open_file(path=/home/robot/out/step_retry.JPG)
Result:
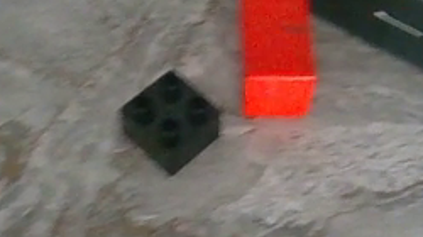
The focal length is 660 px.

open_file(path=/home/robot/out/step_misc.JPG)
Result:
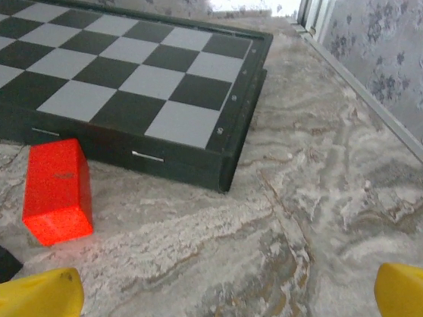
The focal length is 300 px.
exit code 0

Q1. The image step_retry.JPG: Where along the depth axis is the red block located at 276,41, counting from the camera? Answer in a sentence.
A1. The distance between the lens and the red block located at 276,41 is 11.2 inches.

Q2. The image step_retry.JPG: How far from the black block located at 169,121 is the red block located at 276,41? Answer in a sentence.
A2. Going straight from the red block located at 276,41 to the black block located at 169,121 covers 2.3 inches.

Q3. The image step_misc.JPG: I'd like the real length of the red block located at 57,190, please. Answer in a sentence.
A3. In real life, the red block located at 57,190 is about 2.6 inches long.

